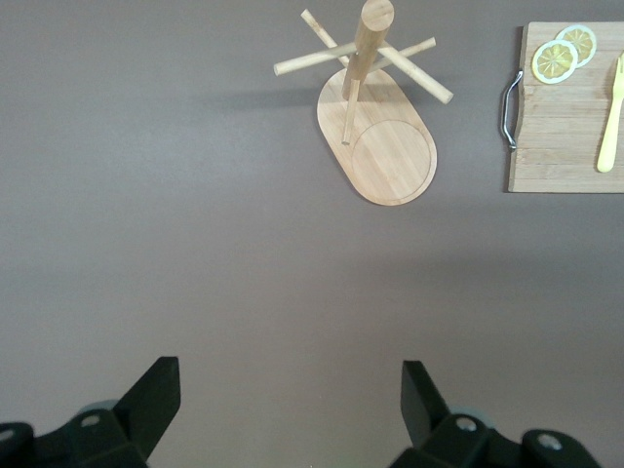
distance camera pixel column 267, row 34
Approx. 22 inches.

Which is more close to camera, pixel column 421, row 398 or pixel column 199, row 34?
Pixel column 421, row 398.

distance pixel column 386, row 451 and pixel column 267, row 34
Approx. 28 inches.

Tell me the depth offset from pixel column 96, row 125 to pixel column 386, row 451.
Approx. 4 inches.

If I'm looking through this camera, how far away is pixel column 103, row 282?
Approx. 24 inches.

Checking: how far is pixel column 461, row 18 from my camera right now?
Approx. 21 inches.

